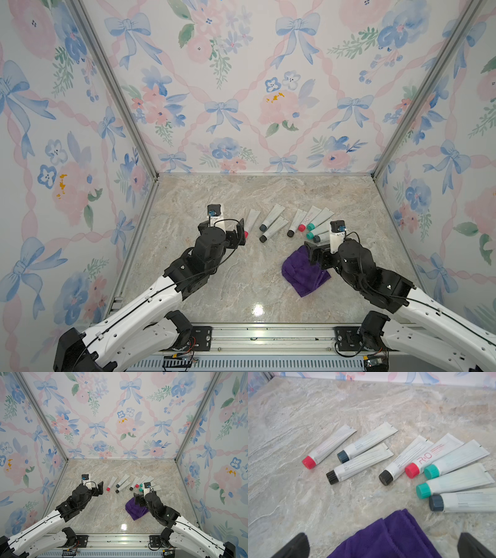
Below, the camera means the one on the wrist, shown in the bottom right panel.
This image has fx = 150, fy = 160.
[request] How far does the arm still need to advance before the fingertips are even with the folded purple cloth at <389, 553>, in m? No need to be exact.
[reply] 0.10 m more.
